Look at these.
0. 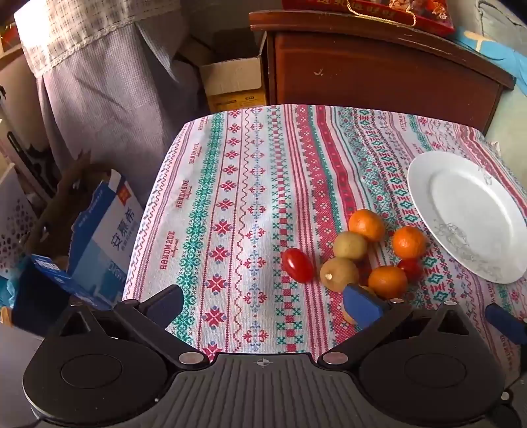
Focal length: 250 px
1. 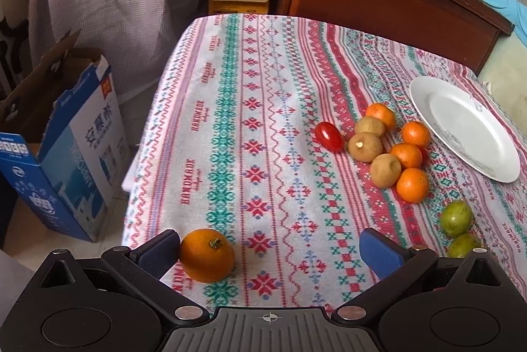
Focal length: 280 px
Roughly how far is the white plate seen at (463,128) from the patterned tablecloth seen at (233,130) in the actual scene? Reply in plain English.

roughly 31.3 cm

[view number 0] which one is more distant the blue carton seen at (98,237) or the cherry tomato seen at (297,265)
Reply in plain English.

The blue carton is the more distant one.

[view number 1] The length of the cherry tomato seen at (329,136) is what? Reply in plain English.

Somewhere around 3.1 cm.

